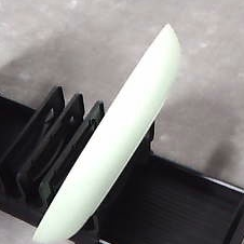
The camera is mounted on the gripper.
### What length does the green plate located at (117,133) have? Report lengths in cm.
Estimated 16.9 cm.

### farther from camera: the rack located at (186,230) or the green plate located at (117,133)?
The rack is farther.

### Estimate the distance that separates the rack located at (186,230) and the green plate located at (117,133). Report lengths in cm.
It's about 18.3 cm.

